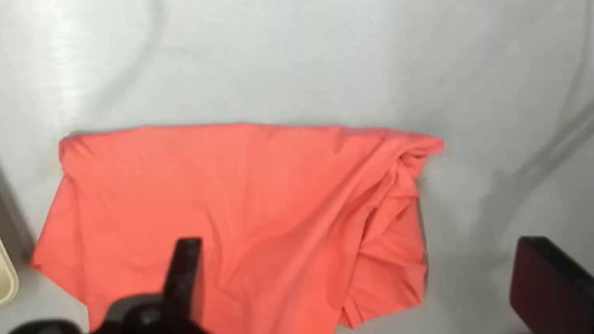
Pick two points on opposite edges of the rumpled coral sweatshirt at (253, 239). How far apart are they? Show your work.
Physical size ≈ 41.1 cm
Opposite edges: (42, 229), (425, 248)
Size in pixels = √((425 - 42)² + (248 - 229)²) = 383 px
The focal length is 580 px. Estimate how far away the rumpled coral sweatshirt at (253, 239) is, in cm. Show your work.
Depth = focal length · physical size / size in pixels = 580 · 41.1 / 383 = 62.2 cm
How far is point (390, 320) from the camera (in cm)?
66.5
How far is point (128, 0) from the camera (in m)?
0.566
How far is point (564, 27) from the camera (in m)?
0.573
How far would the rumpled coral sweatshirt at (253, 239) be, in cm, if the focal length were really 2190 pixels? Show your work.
Depth = focal length · physical size / size in pixels = 2190 · 41.1 / 383 = 235.0 cm
